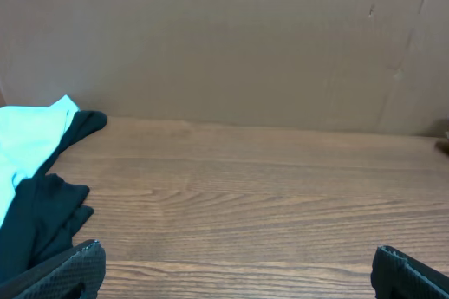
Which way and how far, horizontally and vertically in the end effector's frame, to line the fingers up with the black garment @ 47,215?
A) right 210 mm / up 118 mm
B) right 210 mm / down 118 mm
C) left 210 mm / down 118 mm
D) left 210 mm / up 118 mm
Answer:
C
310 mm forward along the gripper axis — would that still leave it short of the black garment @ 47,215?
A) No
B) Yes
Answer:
A
